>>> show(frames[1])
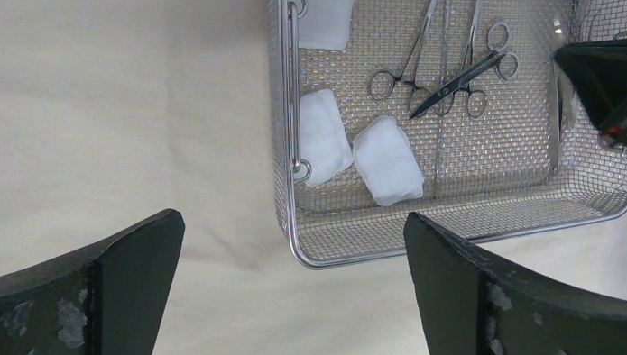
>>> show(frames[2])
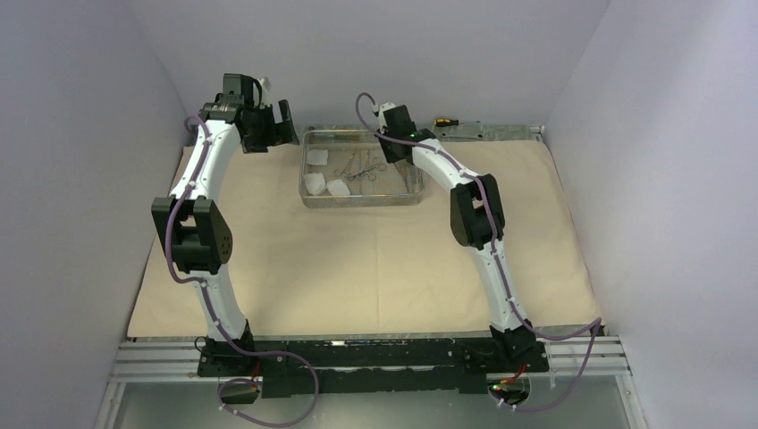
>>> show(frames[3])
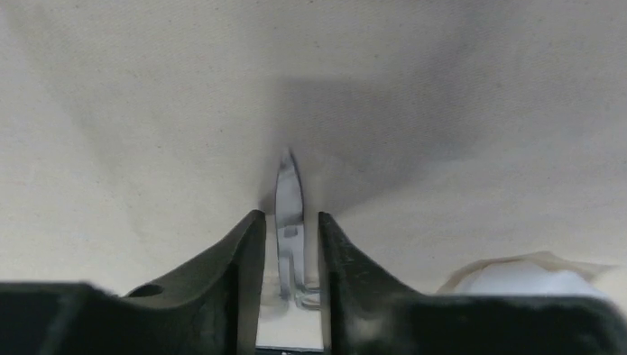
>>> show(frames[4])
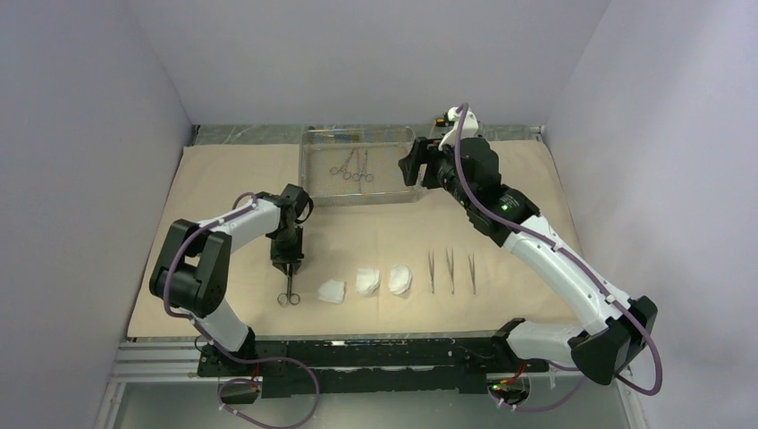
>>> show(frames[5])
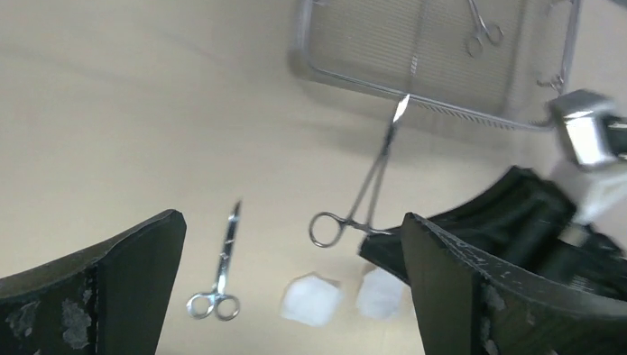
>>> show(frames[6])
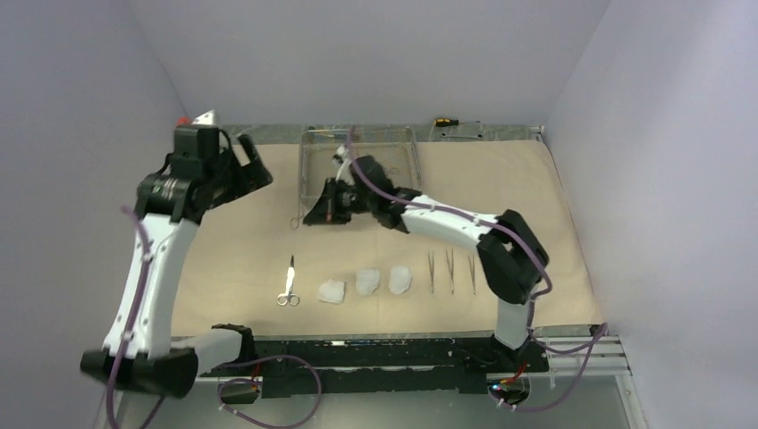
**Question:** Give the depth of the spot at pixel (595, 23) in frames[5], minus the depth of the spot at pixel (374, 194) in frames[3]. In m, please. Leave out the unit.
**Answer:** 0.446

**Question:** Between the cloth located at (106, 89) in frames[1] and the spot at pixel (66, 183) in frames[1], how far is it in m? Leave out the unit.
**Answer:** 0.076

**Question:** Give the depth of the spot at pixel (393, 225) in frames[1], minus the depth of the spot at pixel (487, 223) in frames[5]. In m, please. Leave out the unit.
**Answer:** 0.119

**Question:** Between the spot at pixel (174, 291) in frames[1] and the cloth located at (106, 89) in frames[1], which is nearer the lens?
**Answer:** cloth located at (106, 89) in frames[1]

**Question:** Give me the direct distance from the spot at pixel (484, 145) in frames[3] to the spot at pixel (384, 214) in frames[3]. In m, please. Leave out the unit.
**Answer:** 0.045

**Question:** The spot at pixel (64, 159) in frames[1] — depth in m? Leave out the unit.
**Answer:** 0.278

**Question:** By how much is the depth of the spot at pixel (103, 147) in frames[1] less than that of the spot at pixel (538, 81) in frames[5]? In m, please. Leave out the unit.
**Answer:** 0.272

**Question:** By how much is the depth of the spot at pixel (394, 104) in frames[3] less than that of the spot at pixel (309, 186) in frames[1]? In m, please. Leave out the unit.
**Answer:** 0.232

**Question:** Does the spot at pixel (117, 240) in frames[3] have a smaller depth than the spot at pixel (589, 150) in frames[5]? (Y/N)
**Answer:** Y

